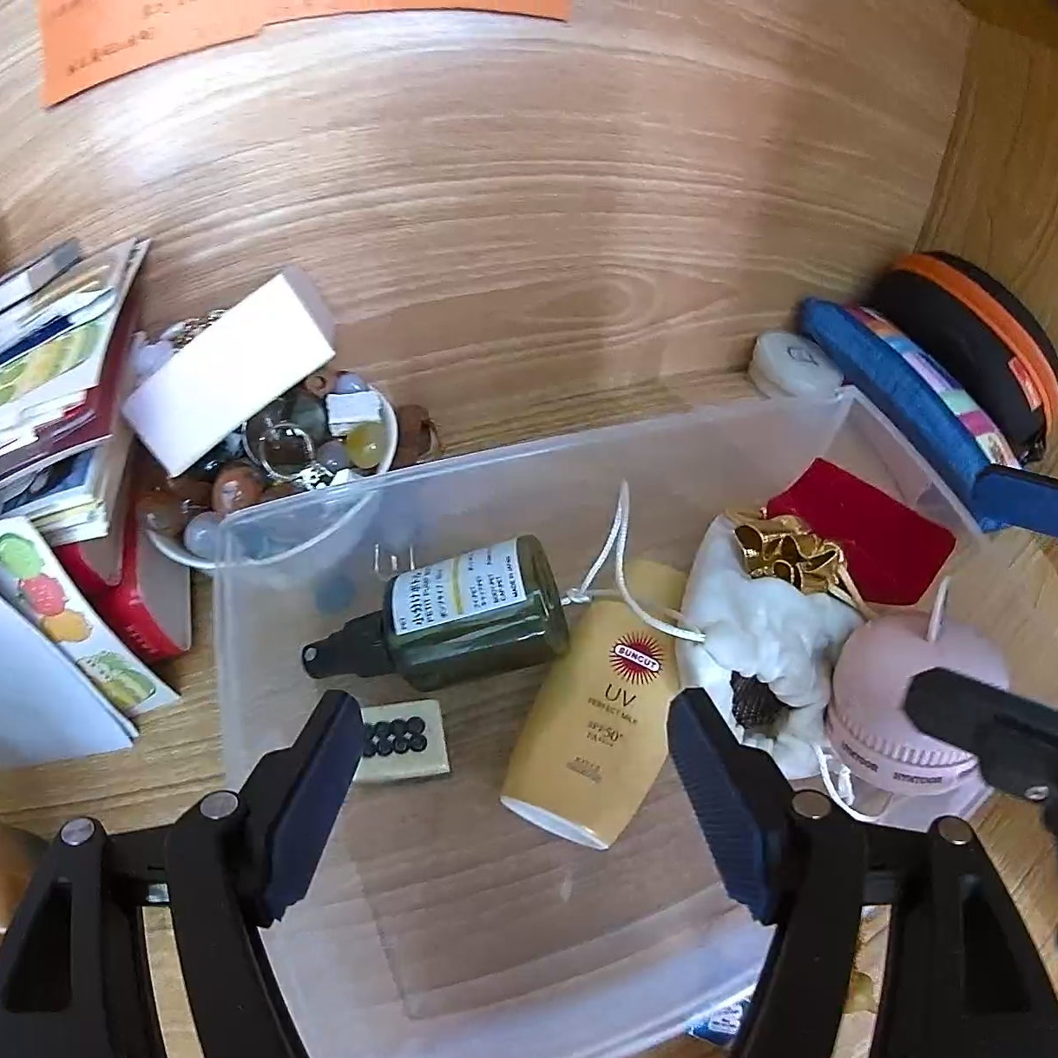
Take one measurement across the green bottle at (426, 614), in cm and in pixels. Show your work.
True span ≈ 3.8 cm
Edges: (413, 571), (448, 684)
Apparent span = √((448 - 413)² + (684 - 571)²) = 118 px
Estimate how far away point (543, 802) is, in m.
0.142
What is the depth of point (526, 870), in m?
0.154
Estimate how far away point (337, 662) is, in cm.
17.7
